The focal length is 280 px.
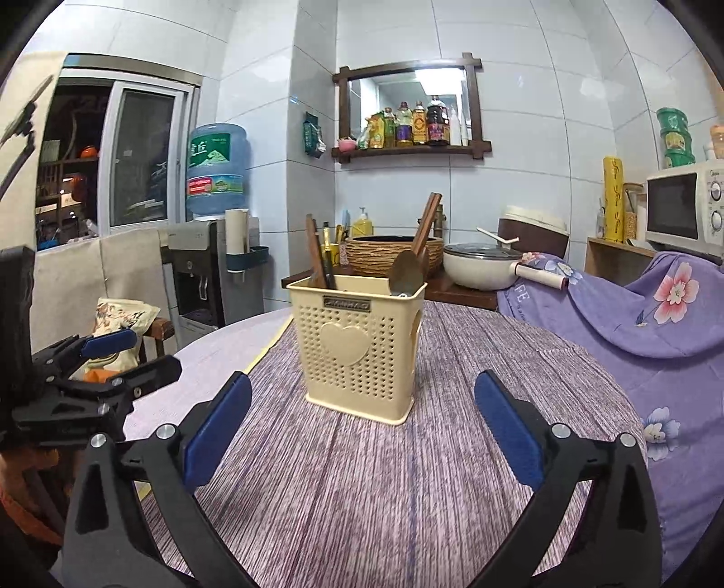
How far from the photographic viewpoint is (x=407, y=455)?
24.4cm

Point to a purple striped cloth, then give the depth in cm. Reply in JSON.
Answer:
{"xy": [407, 474], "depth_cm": 21.9}

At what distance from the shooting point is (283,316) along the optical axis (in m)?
0.635

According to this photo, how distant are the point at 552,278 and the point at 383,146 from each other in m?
0.920

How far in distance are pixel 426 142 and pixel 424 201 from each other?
0.282 m

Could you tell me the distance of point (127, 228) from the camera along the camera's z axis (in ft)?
2.761

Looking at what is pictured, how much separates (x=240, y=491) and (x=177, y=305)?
1.151 meters

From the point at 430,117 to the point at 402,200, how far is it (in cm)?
42.5

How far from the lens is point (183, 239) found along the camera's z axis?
3.090ft

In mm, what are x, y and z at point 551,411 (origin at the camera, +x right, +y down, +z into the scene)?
(242, 153, 271)

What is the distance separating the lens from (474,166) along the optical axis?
43.58 inches

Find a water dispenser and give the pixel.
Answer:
(198, 271)

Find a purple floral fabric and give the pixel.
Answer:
[655,326]

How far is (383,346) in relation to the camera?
272mm

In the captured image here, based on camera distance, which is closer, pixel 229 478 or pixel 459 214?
pixel 229 478

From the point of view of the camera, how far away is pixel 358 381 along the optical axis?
298 mm

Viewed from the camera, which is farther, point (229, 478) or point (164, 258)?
point (164, 258)

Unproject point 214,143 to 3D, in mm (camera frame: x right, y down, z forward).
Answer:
(-578, -581, 868)

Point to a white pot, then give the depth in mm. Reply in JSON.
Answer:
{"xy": [482, 267], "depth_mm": 792}

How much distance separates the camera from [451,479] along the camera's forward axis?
0.206 metres

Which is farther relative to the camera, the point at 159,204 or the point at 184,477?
the point at 159,204
